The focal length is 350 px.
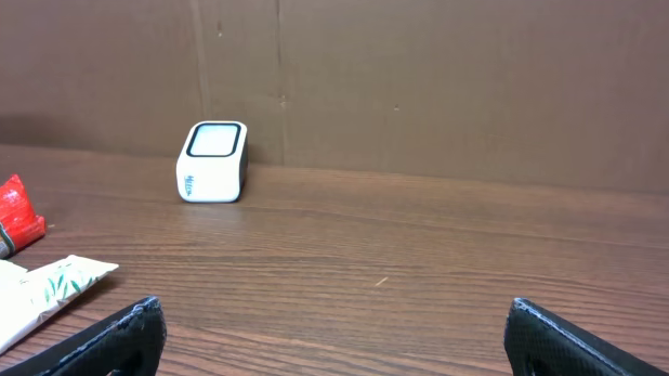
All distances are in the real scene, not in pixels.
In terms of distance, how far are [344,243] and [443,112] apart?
0.293m

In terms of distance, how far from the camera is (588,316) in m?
0.339

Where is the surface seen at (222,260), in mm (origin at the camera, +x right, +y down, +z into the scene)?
(-129, 83, 403)

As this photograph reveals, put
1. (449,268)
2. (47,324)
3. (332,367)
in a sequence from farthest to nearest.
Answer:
(449,268) > (47,324) > (332,367)

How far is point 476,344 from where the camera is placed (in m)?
0.308

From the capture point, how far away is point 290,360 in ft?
0.945

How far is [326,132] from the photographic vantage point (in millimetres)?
626

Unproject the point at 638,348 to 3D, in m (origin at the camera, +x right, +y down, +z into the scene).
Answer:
(0.268, 0.141, 0.308)

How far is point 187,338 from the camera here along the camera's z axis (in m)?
0.304

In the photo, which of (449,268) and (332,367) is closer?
(332,367)

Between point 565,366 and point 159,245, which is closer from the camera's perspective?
point 565,366

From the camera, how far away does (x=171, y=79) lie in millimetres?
625

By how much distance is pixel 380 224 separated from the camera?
48.0 cm

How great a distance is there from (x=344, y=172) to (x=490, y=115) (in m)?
0.262

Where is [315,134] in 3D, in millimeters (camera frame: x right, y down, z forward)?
(-34, -95, 630)

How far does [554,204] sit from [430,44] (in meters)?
0.316

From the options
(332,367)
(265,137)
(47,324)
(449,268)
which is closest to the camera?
(332,367)

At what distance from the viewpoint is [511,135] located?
583 mm

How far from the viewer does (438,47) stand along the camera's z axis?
0.540 meters

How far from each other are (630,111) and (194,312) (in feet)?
2.205

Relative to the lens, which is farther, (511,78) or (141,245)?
(511,78)

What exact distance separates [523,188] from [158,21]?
2.228ft

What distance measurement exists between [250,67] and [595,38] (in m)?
0.530
